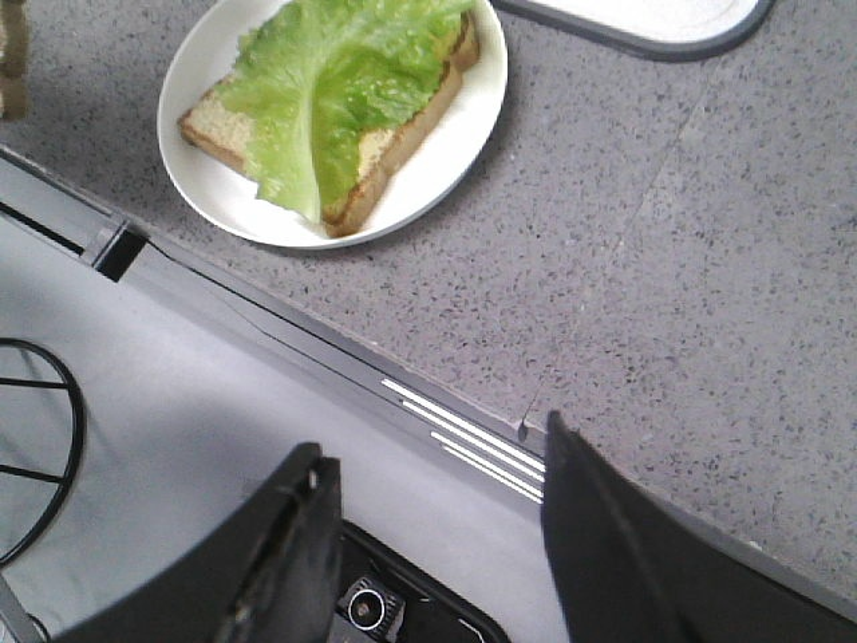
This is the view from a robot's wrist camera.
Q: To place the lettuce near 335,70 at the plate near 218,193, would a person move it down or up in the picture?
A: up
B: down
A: B
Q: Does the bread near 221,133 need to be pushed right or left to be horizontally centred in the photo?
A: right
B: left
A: A
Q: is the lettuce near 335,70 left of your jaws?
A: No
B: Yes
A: B
